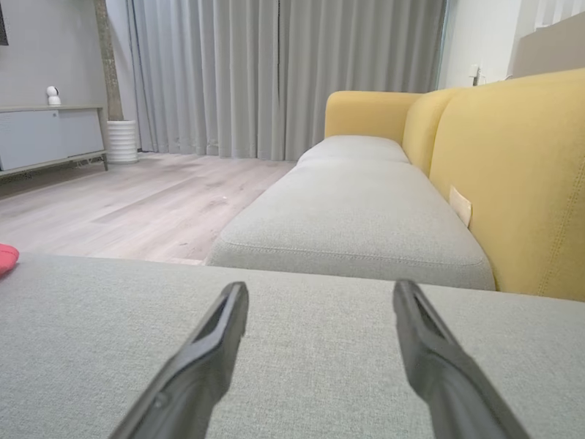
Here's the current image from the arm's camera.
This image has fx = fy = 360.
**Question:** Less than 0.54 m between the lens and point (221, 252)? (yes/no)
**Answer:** No

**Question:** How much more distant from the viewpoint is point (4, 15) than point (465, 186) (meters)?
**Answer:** 1.59 m

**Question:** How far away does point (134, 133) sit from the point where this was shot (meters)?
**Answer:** 3.49 m

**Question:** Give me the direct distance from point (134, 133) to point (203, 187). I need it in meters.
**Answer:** 1.28 m

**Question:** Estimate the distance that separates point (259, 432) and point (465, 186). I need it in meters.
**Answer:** 0.94 m

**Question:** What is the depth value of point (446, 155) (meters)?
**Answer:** 1.29 m

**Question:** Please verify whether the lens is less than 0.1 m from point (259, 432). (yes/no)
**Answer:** No

